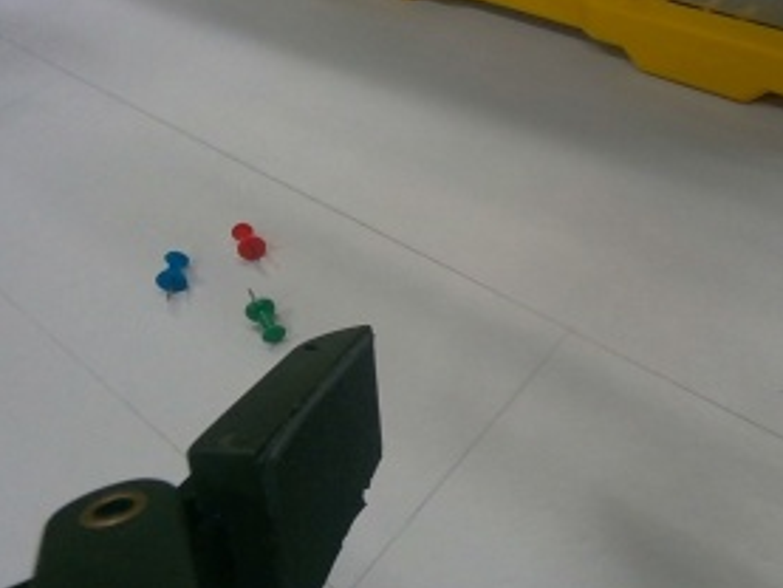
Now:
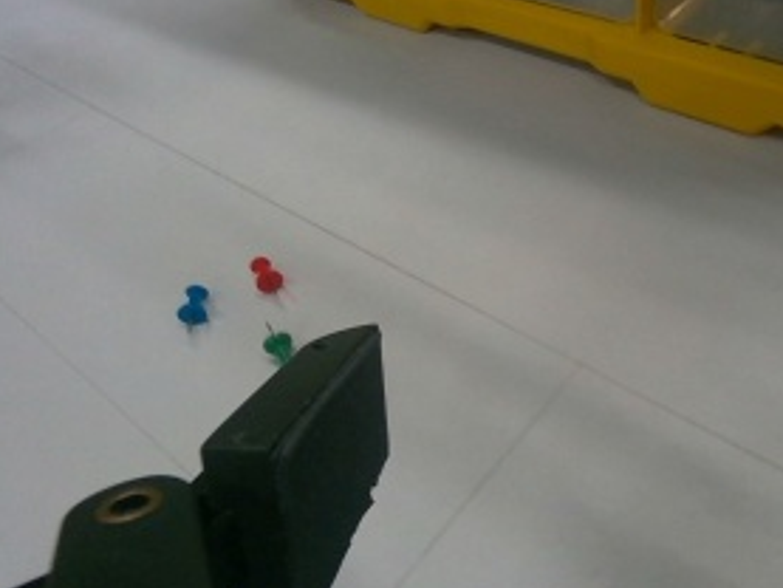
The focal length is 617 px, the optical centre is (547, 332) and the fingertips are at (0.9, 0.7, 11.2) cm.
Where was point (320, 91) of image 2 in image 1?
[305, 58]
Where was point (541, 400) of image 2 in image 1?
[530, 365]
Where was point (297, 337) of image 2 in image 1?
[280, 304]
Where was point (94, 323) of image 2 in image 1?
[70, 291]
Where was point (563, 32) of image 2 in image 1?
out of view
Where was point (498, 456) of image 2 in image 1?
[486, 422]
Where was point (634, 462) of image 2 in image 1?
[625, 427]
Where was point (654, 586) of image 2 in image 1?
[645, 550]
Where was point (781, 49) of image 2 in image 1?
[776, 13]
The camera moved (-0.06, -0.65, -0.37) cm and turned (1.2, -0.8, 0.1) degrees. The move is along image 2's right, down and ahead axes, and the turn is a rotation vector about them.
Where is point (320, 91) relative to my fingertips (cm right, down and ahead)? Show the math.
Same point in image 1: (305, 58)
Lens distortion: small
With the camera's turn undone = (305, 58) rotated by (-1.2, 0.8, -0.1) degrees = (317, 75)
Shift in y = 75 - 91 = -16 px
Pixels from centre = 75 - 332 = -257 px
Depth = (focal length × move down - pixels from centre × move ahead) / shift = (617 × (-0.65) - (-257) × (-0.37)) / (-16) = (-401.05 - 95.09) / (-16) = -496.14 / (-16) = 31.0 cm
Right of the camera = (x - centre x) × depth / focal length = (320 - 547) × 31.0 / 617 = -11.4 cm
Down from the camera = (y - centre y) × depth / focal length = (91 - 332) × 31.0 / 617 = -12.1 cm
Offset = (right, down, depth) - fingertips = (-11.4, -12.1, 31.0) - (0.9, 0.7, 11.2) = (-12.3, -12.8, 19.8) cm
Between the fingers? no
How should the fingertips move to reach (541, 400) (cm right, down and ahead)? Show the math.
Same point in image 1: (530, 365)
Lens distortion: small
With the camera's turn undone = (530, 365) rotated by (-1.2, 0.8, -0.1) degrees = (539, 378)
Shift in y = 378 - 400 = -22 px
Pixels from centre = 378 - 332 = 46 px
Depth = (focal length × move down - pixels from centre × move ahead) / shift = (617 × (-0.65) - 46 × (-0.37)) / (-22) = (-401.05 - (-17.02)) / (-22) = -384.03 / (-22) = 17.5 cm
Right of the camera = (x - centre x) × depth / focal length = (541 - 547) × 17.5 / 617 = -0.2 cm
Down from the camera = (y - centre y) × depth / focal length = (400 - 332) × 17.5 / 617 = 1.9 cm
Offset = (right, down, depth) - fingertips = (-0.2, 1.9, 17.5) - (0.9, 0.7, 11.2) = (-1.1, 1.2, 6.3) cm
Between the fingers? no
